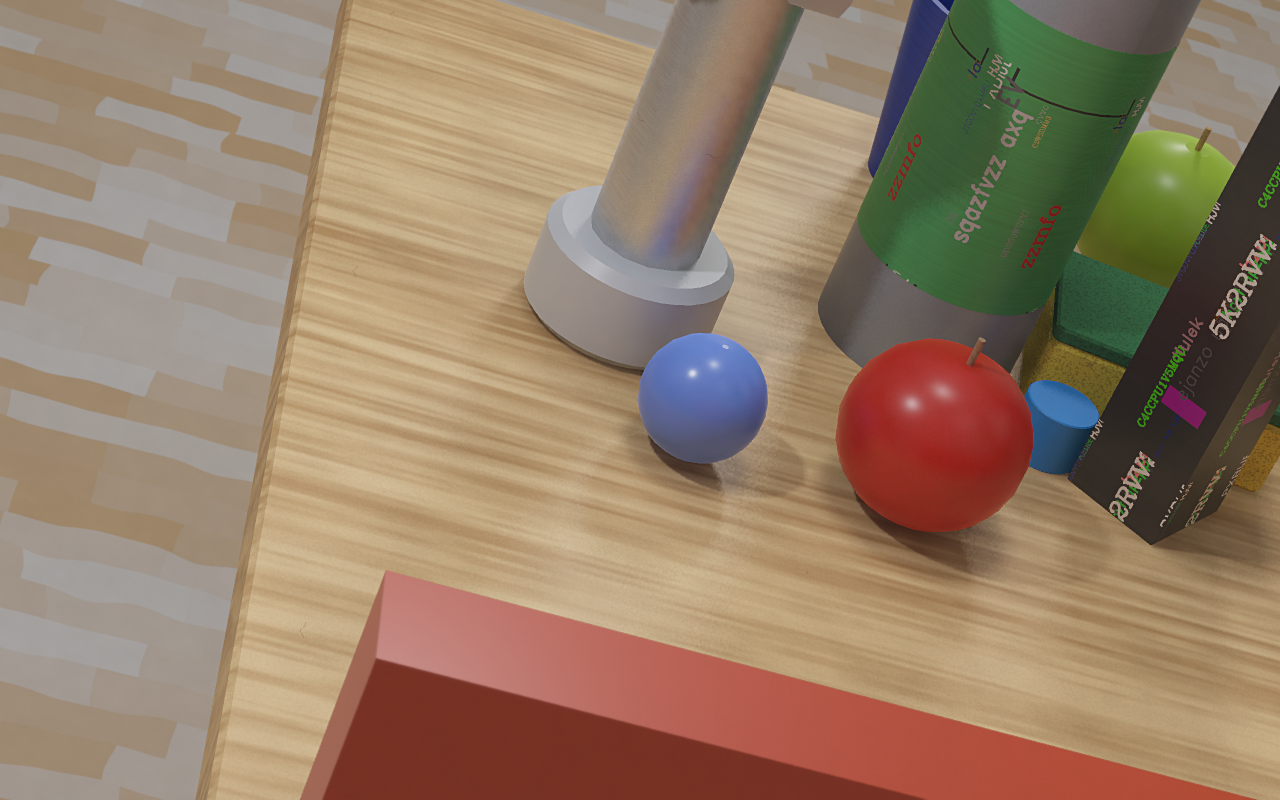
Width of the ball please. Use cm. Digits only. 4.2
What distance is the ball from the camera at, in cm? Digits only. 88.5
